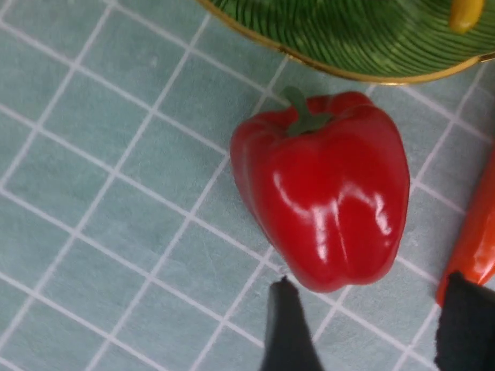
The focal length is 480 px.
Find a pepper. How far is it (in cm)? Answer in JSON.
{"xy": [320, 161], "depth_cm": 19.9}
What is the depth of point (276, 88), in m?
0.266
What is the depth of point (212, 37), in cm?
26.5
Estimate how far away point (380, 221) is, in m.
0.205
